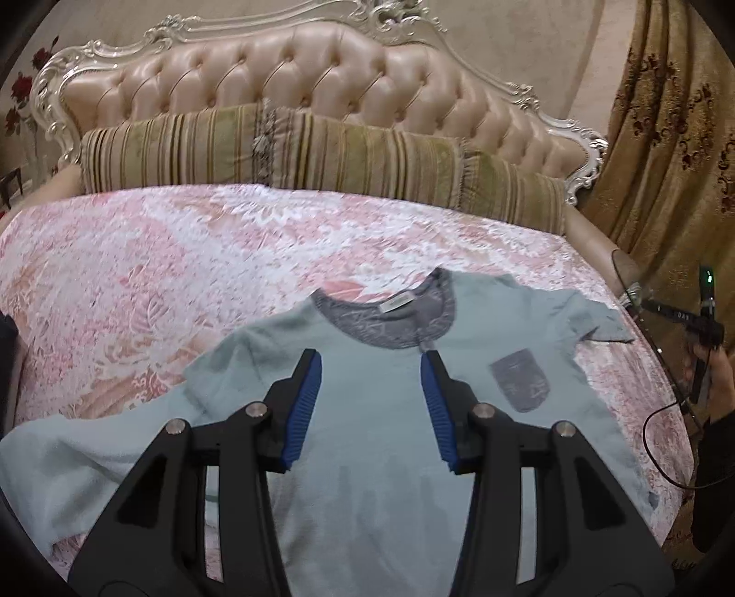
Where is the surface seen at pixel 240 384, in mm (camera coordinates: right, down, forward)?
(-95, 70, 178)

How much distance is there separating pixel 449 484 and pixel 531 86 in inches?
57.53

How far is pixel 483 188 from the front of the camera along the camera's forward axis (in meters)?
0.765

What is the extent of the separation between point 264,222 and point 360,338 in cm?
19.5

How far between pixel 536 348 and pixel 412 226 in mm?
242

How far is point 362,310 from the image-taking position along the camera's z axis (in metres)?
0.266

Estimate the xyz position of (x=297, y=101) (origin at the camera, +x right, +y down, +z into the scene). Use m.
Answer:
(-0.199, -0.492, 0.618)

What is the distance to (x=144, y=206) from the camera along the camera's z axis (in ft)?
0.943

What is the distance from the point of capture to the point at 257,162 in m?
0.565

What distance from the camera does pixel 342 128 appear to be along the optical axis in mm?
594

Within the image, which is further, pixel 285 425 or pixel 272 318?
pixel 272 318

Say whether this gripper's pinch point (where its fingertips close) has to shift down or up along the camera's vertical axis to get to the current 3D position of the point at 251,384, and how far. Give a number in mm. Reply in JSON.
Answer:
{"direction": "down", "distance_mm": 35}

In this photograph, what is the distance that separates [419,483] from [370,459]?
4.0 centimetres

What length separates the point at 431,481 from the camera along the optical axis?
16.3 centimetres

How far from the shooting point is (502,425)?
6.8 centimetres

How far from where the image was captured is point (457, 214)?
1.570 ft

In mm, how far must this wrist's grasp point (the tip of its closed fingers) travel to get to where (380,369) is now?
95

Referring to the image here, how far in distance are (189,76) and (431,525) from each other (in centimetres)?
96.3

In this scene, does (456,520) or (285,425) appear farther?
(456,520)

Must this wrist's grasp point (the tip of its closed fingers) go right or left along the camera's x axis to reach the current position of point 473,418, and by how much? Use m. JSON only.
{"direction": "right", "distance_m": 0.030}

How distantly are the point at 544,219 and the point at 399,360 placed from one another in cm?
91.1

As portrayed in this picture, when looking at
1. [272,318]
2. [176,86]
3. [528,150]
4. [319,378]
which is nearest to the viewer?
[319,378]

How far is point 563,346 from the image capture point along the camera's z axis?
29.0 centimetres

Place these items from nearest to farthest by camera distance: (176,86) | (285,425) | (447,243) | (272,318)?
1. (285,425)
2. (272,318)
3. (447,243)
4. (176,86)

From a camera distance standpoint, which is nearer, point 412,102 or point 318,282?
point 318,282

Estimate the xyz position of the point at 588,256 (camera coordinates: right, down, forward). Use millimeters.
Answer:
(832, -118, 851)

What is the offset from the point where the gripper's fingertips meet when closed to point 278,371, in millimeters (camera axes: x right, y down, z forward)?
(-69, 28, 63)
